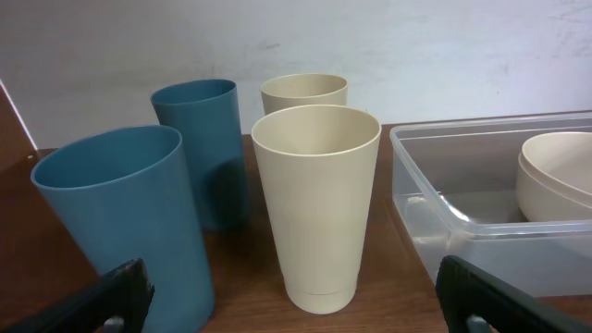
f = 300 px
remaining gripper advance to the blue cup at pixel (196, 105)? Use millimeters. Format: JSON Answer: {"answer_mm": 208}
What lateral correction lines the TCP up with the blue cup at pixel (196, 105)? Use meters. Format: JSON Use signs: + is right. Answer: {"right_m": -0.094}
